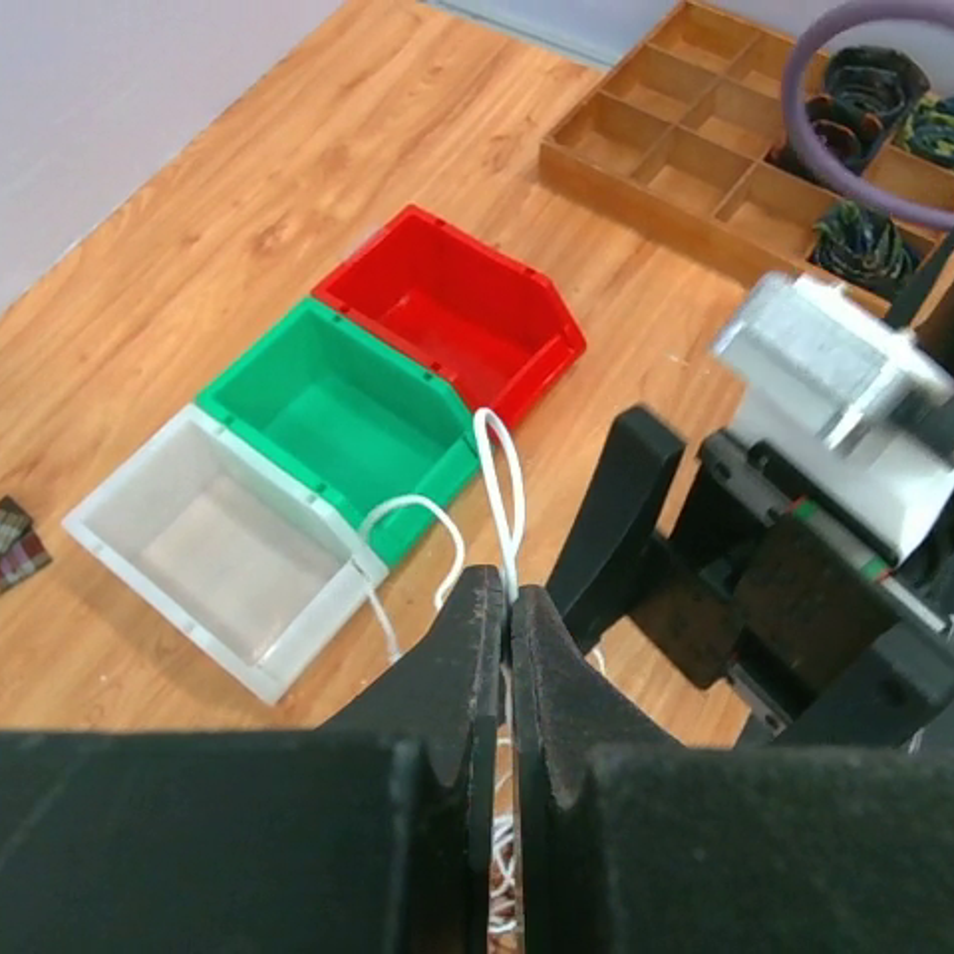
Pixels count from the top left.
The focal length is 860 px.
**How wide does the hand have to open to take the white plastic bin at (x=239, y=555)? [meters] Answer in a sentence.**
The span of the white plastic bin at (x=239, y=555) from edge to edge is 0.120 meters.

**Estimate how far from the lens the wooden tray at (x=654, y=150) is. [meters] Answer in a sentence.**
Measured from the camera, the wooden tray at (x=654, y=150) is 0.777 meters away.

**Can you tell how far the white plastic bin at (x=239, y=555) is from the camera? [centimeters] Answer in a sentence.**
The white plastic bin at (x=239, y=555) has a depth from the camera of 63.6 centimeters.

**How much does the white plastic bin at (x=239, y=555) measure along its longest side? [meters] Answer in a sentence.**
The object referred to as the white plastic bin at (x=239, y=555) is roughly 0.185 meters long.

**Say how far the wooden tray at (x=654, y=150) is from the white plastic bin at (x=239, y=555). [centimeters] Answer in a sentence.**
Measured in 3D, the distance from the wooden tray at (x=654, y=150) to the white plastic bin at (x=239, y=555) is 50.7 centimeters.

